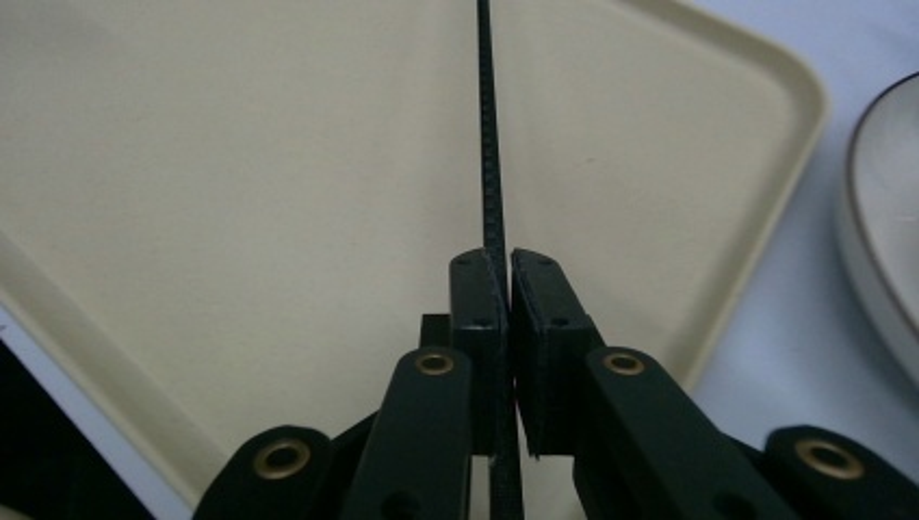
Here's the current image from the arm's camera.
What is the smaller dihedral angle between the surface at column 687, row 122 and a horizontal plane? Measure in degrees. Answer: 1
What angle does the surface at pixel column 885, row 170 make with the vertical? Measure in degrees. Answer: 62
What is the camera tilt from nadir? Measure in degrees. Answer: 29
